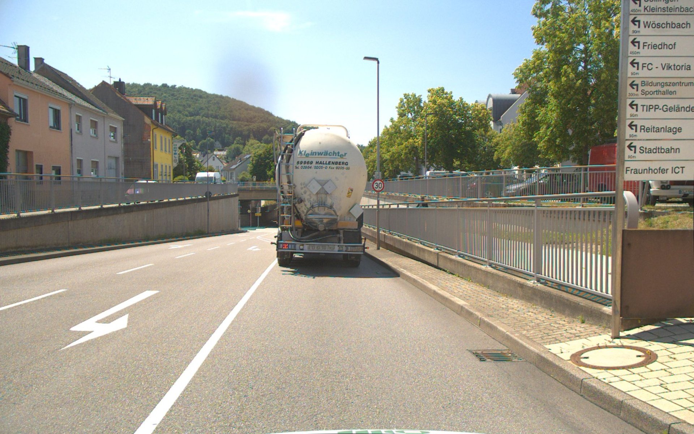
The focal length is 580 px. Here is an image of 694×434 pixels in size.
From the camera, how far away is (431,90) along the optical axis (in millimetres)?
40444

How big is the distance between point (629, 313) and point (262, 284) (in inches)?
322

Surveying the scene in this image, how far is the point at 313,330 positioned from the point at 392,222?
17.8 metres

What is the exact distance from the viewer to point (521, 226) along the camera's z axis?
9866mm

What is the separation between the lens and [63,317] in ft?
27.0

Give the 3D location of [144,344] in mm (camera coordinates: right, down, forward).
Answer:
(-2394, 1435, 6690)

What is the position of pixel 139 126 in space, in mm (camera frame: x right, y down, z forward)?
(-23064, -8957, 63121)

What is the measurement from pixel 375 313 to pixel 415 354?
274 cm

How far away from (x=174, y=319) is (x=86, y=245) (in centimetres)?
1792

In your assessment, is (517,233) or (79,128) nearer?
(517,233)

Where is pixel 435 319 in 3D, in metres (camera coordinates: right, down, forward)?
(1.23, 1.50, 8.62)

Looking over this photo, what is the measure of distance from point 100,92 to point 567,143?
53346mm

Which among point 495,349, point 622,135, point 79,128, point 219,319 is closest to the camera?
point 622,135

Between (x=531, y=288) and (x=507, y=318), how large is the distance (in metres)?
1.33

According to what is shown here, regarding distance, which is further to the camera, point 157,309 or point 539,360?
point 157,309

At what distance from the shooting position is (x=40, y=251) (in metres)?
19.9

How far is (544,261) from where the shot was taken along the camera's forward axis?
8882 millimetres

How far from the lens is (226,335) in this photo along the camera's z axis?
7.30m

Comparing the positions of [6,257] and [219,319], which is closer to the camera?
[219,319]

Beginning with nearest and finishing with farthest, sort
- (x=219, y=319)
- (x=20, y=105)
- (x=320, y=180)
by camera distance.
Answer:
(x=219, y=319)
(x=320, y=180)
(x=20, y=105)

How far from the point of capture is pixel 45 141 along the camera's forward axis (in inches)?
1415

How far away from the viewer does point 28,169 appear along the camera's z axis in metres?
34.4

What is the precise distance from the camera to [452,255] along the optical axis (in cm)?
1421
